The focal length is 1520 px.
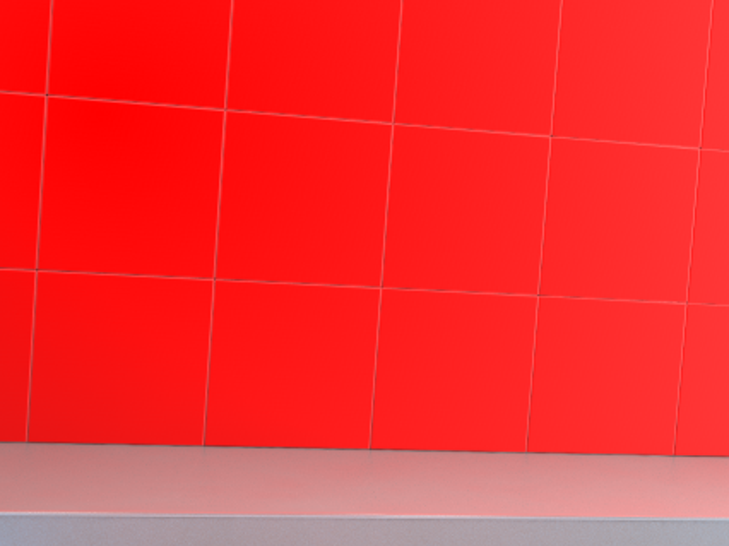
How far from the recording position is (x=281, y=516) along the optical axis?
3.84 metres

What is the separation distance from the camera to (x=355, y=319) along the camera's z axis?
4.64 meters

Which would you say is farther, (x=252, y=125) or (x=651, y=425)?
(x=651, y=425)

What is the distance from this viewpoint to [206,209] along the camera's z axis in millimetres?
4532

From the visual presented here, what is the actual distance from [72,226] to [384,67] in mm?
1019

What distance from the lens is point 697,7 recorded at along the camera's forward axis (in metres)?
4.72

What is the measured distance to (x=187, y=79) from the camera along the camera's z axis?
4.48 metres

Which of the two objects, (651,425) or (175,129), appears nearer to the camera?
(175,129)

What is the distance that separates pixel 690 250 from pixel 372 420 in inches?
45.3

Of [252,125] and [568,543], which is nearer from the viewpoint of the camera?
[568,543]

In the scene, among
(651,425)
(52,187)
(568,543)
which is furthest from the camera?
(651,425)

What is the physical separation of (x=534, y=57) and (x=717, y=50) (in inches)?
24.0

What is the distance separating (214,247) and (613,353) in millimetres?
1296

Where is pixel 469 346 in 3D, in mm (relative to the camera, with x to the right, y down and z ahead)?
(328, 228, 4710)

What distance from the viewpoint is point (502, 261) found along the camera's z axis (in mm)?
4699

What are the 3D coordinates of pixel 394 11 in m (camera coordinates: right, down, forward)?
(0.09, -0.79, 4.56)

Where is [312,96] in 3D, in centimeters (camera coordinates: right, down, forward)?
(-15, -52, 455)

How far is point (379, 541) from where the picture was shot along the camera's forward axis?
3891mm

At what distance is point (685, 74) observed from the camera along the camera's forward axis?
4738 millimetres

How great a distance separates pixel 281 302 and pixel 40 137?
83cm

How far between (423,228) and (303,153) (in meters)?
0.43

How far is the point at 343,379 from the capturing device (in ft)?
15.3

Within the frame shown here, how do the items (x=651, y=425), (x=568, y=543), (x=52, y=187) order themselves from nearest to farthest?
(x=568, y=543), (x=52, y=187), (x=651, y=425)
